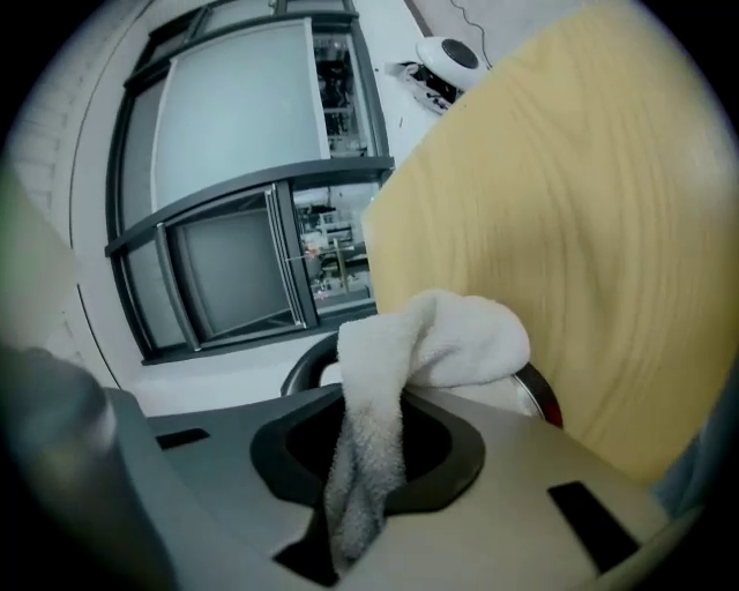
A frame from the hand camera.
Prompt: How far are the cloth located at 432,341 and pixel 366,217 from each other? (in centimetres) A rough figure will do. Format: JSON
Response: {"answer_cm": 44}

Prompt: Pixel 218,324 or the cloth located at 432,341, farther from camera? Format: JSON
Response: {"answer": "pixel 218,324"}

Prompt: Determine the additional camera distance of pixel 366,217 over pixel 349,351. (in centimetres) A rough figure will do. Format: JSON
Response: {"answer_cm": 37}

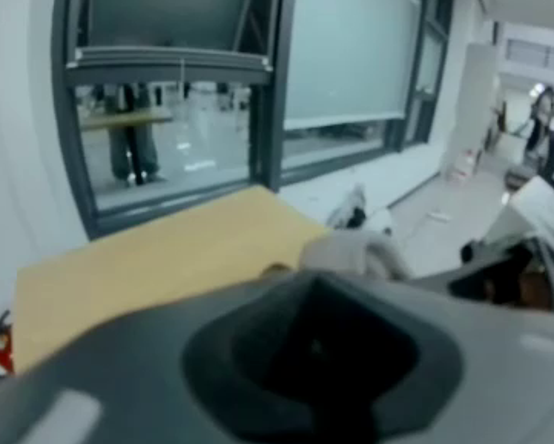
Prompt: How far are pixel 129,131 and pixel 138,117 from each other? (in centimetres) A rough figure will do. Format: JSON
Response: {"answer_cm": 13}

Prompt: Pixel 125,172 or pixel 333,92, farther from camera? Format: JSON
Response: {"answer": "pixel 125,172"}

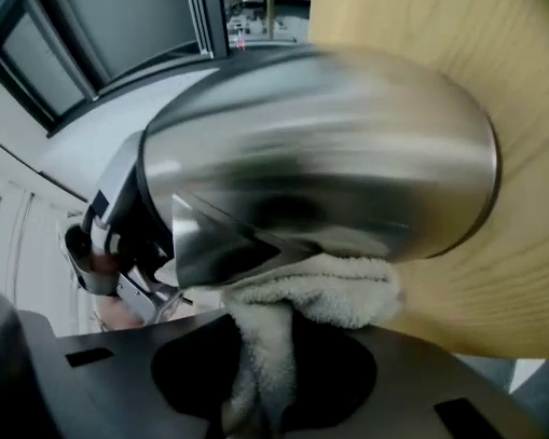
Prompt: How far are pixel 298,270 and pixel 333,197 from each other? (in centimetres) A rough figure will do. Format: JSON
Response: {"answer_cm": 4}

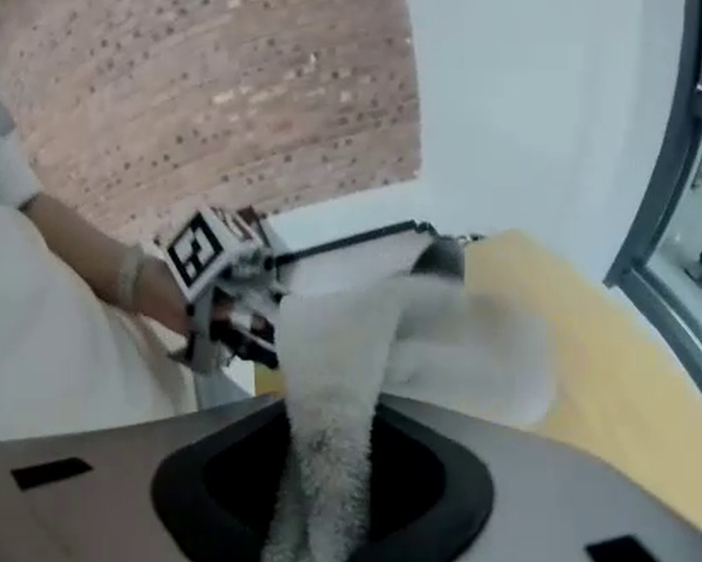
Prompt: How far are pixel 458,431 and the cloth located at 328,424 from each other? (in centimetres) A rough figure will do. Format: JSON
Response: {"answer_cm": 4}

